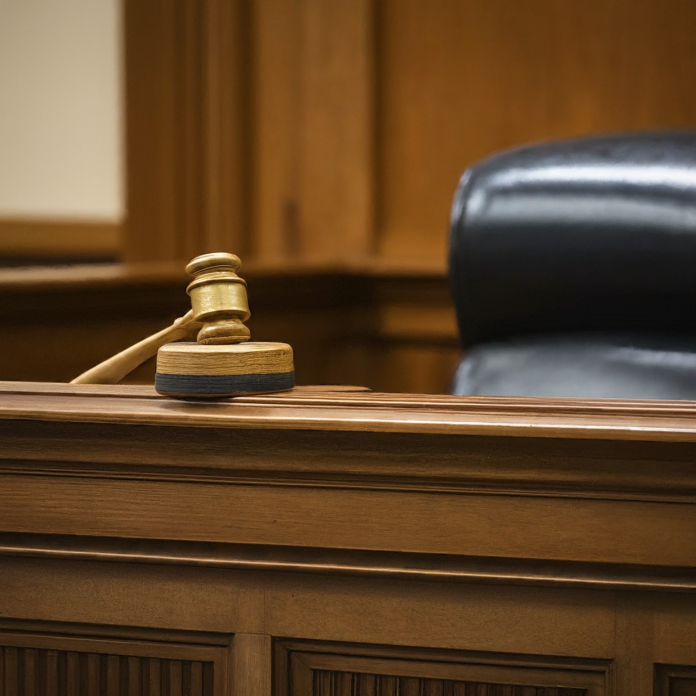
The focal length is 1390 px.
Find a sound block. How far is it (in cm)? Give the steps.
Location: (223, 369)
Endpoints: (154, 375), (293, 367)
Apparent size = sqrt((293 - 154)**2 + (375 - 367)**2) = 139 px
Physical size ~ 10.2 cm
Depth = focal length * physical size / apparent size = 1390 * 10.2 / 139 = 102.0 cm
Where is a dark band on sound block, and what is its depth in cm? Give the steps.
Location: (223, 383)
Endpoints: (154, 384), (293, 381)
Apparent size = sqrt((293 - 154)**2 + (384 - 381)**2) = 139 px
Physical size ~ 10.1 cm
Depth = focal length * physical size / apparent size = 1390 * 10.1 / 139 = 101.0 cm
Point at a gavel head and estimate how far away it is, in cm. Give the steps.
Location: (219, 298)
Endpoints: (211, 253), (227, 343)
Apparent size = sqrt((227 - 211)**2 + (343 - 253)**2) = 91 px
Physical size ~ 7.1 cm
Depth = focal length * physical size / apparent size = 1390 * 7.1 / 91 = 108.5 cm
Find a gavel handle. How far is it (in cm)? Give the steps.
Location: (137, 354)
Endpoints: (70, 383), (194, 320)
Apparent size = sqrt((194 - 70)**2 + (383 - 320)**2) = 139 px
Physical size ~ 11.4 cm
Depth = focal length * physical size / apparent size = 1390 * 11.4 / 139 = 114.0 cm
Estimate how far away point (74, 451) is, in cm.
99.6
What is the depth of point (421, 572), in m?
0.957
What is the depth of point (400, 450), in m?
0.956
